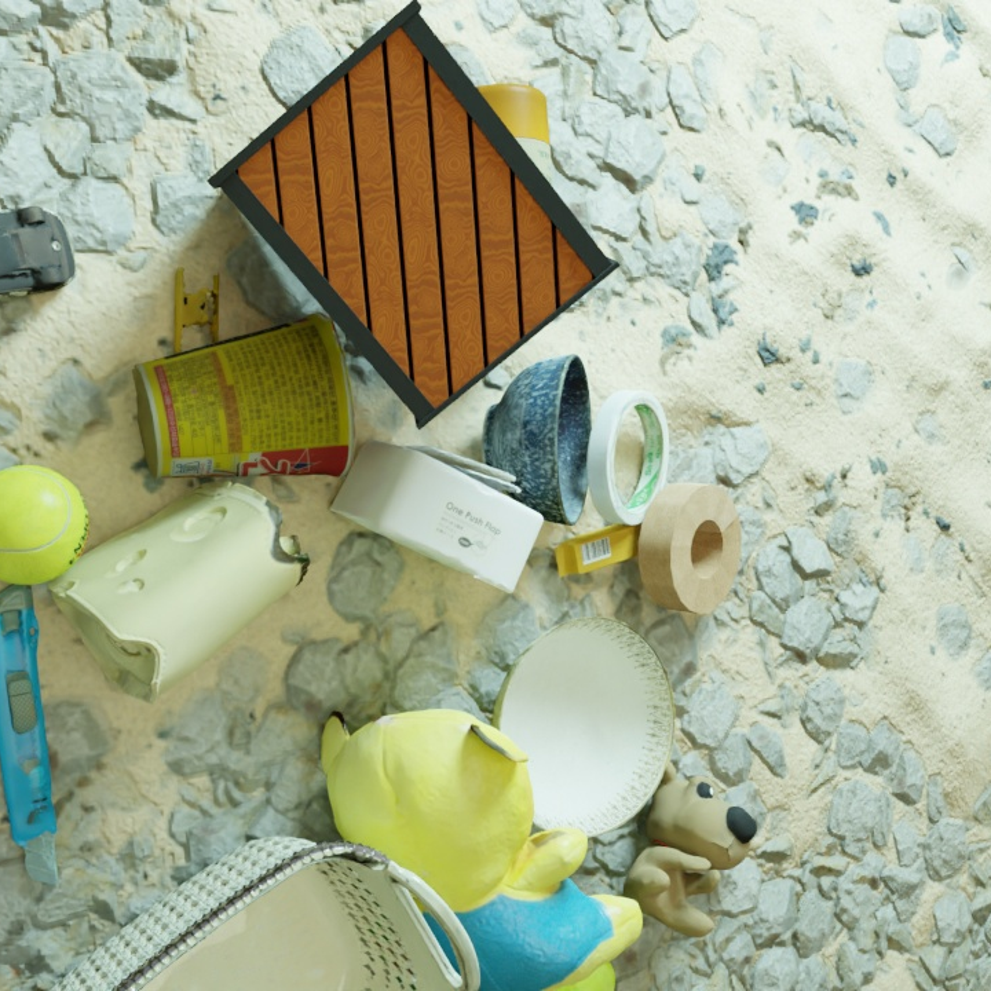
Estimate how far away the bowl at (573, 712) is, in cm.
85.7
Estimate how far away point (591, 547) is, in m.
0.895
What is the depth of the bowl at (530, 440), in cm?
84.3
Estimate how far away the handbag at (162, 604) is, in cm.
70.8
